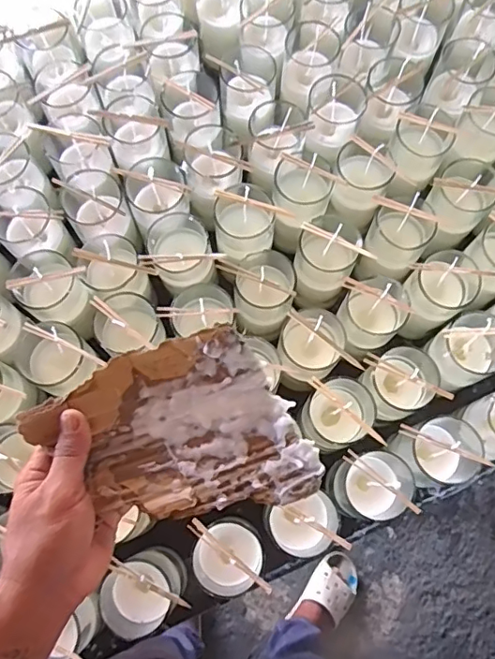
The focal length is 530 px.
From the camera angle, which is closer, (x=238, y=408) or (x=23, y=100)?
(x=238, y=408)

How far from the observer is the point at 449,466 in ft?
1.770

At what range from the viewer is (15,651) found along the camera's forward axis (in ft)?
1.024

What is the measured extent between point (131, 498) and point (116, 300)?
0.260 meters

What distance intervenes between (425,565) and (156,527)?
86.8 cm

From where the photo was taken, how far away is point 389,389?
572 millimetres

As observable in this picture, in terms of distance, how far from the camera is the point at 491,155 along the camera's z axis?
647 millimetres

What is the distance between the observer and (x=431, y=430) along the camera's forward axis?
1.846 feet

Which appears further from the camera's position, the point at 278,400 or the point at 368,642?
the point at 368,642

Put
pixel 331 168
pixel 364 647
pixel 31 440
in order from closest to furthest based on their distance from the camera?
pixel 31 440 → pixel 331 168 → pixel 364 647

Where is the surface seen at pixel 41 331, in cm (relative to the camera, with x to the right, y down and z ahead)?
(-20.6, 0.3, 52.9)

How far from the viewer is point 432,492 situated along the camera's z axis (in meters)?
0.606

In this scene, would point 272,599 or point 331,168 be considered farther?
point 272,599

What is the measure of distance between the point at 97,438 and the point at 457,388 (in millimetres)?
397

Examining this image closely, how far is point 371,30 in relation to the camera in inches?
27.31

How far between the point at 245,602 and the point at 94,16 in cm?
114.5

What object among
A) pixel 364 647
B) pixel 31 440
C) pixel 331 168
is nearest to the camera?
pixel 31 440

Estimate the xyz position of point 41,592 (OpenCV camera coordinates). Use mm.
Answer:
(-127, 163, 321)

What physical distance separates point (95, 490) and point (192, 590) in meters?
0.278

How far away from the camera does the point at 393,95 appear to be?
65.4cm

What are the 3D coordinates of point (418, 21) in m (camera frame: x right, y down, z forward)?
(0.214, -0.385, 0.674)

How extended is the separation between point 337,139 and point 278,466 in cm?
44.0

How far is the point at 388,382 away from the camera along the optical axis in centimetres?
57.2
